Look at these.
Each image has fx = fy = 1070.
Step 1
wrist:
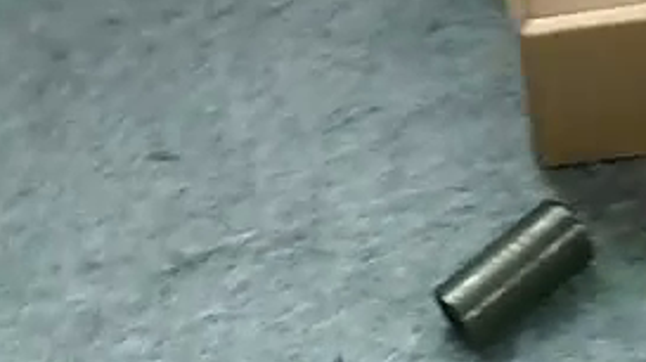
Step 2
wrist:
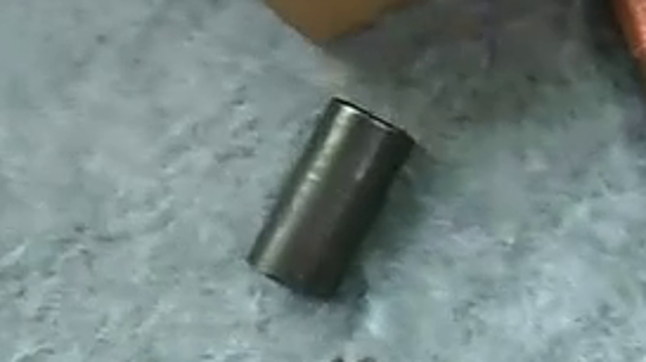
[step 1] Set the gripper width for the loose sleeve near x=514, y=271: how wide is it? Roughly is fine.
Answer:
17 millimeters
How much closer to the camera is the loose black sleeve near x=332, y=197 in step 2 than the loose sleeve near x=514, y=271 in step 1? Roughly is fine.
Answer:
44 millimeters
